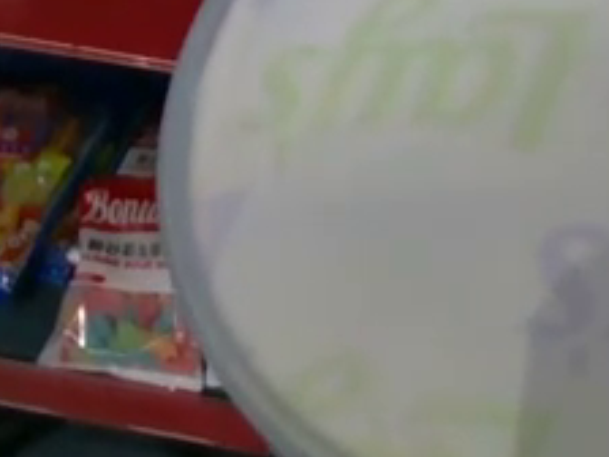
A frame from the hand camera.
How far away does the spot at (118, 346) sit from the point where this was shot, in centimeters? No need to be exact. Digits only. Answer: 72
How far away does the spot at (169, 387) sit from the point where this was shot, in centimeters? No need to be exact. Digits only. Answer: 71
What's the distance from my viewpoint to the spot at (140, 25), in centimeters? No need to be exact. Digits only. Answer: 35
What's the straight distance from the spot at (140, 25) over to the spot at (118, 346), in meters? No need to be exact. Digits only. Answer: 0.41
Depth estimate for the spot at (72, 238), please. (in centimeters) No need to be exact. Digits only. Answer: 77
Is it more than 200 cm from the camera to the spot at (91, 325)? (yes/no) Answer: no
